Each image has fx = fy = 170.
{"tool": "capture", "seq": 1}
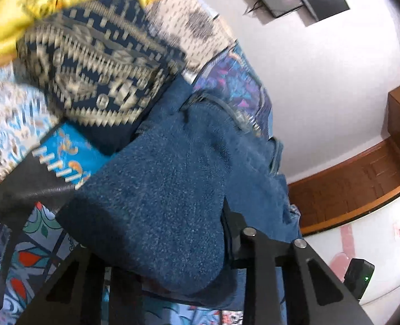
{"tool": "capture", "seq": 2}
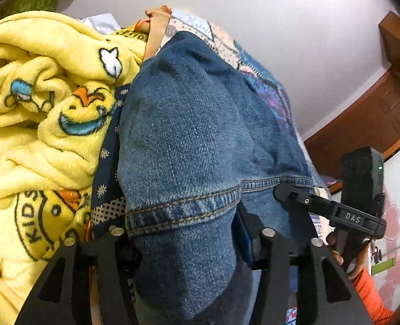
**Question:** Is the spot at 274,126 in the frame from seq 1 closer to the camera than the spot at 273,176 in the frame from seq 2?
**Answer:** No

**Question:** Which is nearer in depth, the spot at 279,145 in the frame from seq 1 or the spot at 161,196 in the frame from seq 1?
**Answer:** The spot at 161,196 in the frame from seq 1

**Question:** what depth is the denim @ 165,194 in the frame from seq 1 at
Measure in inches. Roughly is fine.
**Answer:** 3 inches

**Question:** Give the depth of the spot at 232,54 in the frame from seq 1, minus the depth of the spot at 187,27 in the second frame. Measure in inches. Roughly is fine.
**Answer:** 8 inches

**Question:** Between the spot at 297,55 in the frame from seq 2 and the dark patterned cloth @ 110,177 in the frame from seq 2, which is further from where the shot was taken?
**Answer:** The spot at 297,55 in the frame from seq 2

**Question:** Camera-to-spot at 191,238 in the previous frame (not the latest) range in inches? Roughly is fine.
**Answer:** 3 inches

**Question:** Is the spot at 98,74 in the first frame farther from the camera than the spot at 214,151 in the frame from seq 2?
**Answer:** Yes

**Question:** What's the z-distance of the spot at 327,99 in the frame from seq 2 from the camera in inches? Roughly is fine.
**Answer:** 60 inches

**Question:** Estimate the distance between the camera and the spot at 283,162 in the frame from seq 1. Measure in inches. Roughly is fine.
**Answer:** 78 inches

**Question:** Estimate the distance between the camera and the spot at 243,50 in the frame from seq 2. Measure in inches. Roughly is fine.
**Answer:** 22 inches

